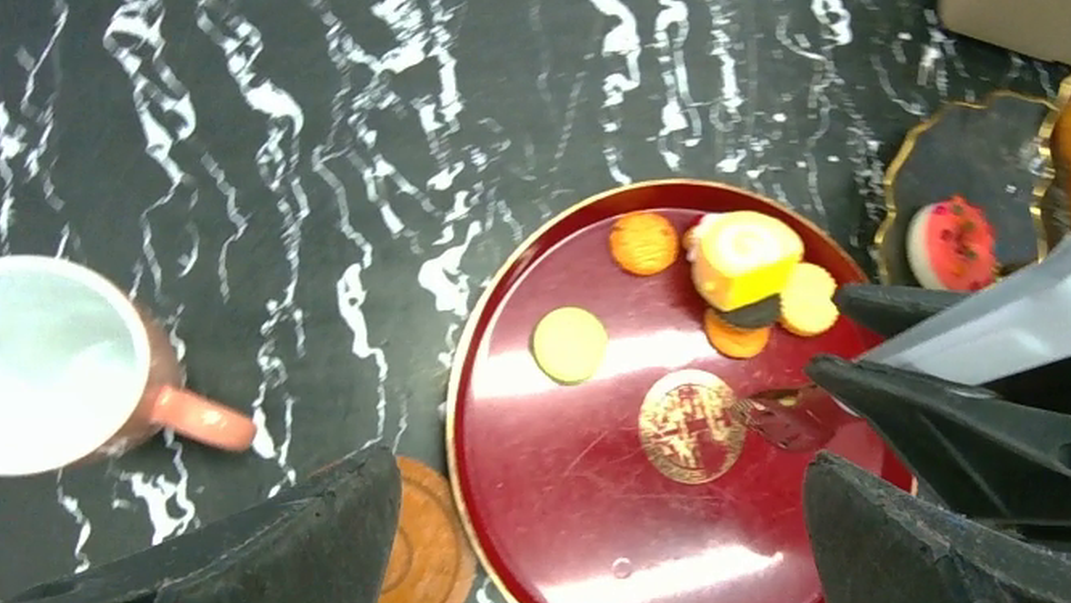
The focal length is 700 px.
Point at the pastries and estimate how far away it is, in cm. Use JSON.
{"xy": [746, 259], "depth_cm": 40.5}
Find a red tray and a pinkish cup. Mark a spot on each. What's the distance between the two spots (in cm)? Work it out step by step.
Red tray: at (616, 592), depth: about 41.1 cm
Pinkish cup: at (28, 359), depth: about 30.4 cm
Gap across the image: about 29.4 cm
Depth gap = 41.1 - 30.4 = 10.7 cm
Distance = sqrt(gap across the image^2 + depth gap^2) = sqrt(29.4^2 + 10.7^2) = 31.3 cm
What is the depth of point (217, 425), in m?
0.29
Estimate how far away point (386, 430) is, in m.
0.39
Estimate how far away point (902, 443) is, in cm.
23.5
